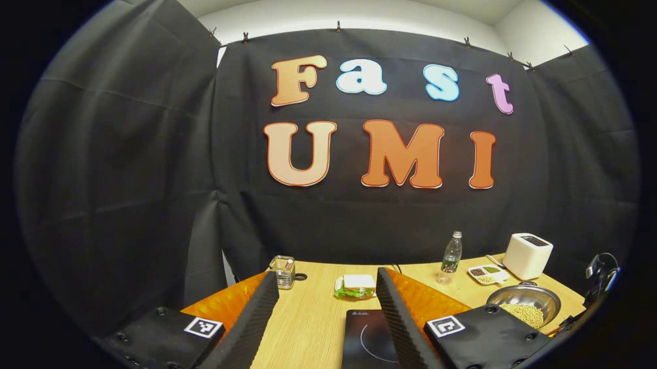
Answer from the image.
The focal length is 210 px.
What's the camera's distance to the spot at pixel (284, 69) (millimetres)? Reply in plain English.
The spot at pixel (284, 69) appears at a camera distance of 940 mm.

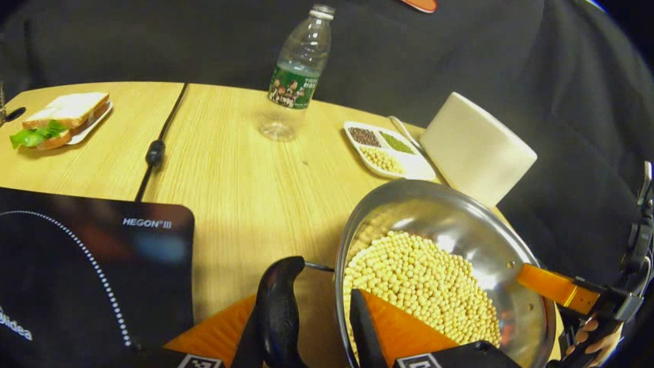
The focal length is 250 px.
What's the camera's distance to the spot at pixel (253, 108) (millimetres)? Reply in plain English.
The spot at pixel (253, 108) appears at a camera distance of 354 mm.

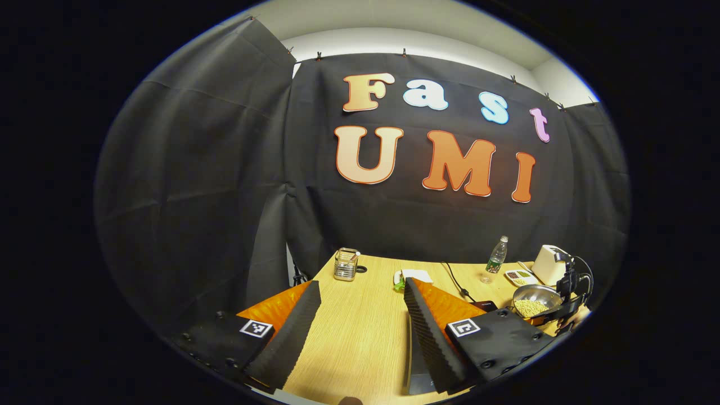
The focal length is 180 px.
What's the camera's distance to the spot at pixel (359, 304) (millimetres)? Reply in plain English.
The spot at pixel (359, 304) appears at a camera distance of 461 mm.

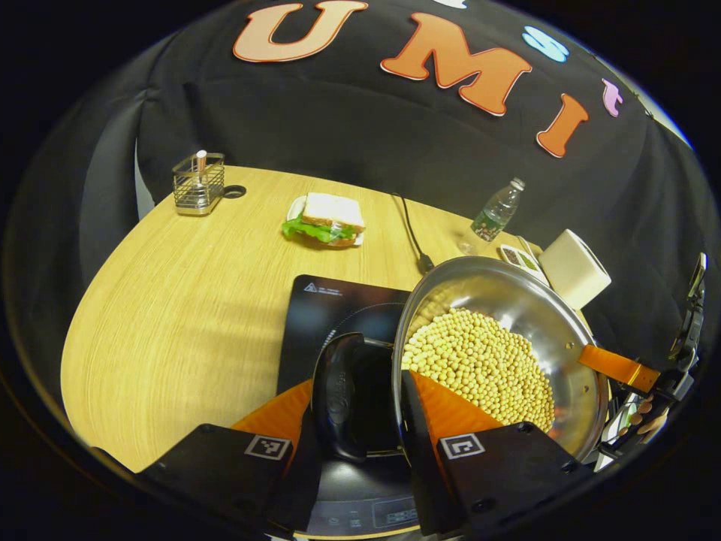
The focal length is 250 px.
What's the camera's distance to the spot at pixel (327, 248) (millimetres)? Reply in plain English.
The spot at pixel (327, 248) appears at a camera distance of 387 mm.

